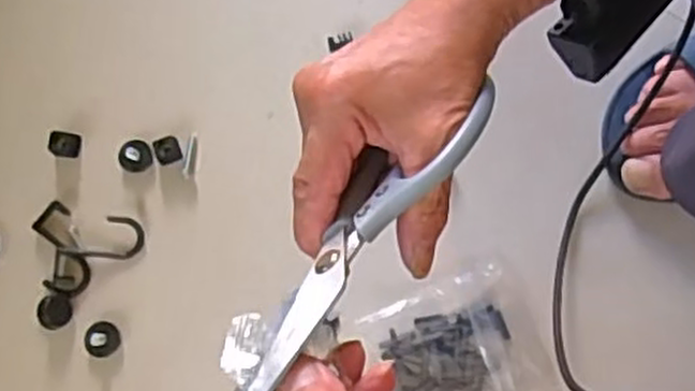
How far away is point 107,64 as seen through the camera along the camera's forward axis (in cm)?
53.5

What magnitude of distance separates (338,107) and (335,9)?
215mm

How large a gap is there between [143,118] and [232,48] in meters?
0.07

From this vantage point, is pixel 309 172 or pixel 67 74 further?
pixel 67 74

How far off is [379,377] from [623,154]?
0.26 metres

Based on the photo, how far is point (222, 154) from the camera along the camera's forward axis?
52.6 cm

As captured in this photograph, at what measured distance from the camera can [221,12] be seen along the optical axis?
0.54 metres

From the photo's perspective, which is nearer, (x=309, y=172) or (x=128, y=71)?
(x=309, y=172)

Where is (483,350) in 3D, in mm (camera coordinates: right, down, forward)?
(84, 94, 499)

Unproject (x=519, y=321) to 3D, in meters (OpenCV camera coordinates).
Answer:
(0.108, 0.078, 0.504)

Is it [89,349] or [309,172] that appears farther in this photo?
[89,349]

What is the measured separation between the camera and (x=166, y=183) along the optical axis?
524 mm

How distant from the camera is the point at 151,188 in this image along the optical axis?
1.713 feet

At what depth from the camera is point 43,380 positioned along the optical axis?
1.688 ft

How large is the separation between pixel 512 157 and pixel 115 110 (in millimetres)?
259

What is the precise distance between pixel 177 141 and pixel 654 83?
0.31 m

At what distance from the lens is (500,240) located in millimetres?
511

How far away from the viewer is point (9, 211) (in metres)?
0.53

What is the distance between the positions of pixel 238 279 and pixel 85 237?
0.325 ft

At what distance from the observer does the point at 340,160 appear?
1.144ft

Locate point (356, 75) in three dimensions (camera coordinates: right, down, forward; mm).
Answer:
(4, -52, 344)
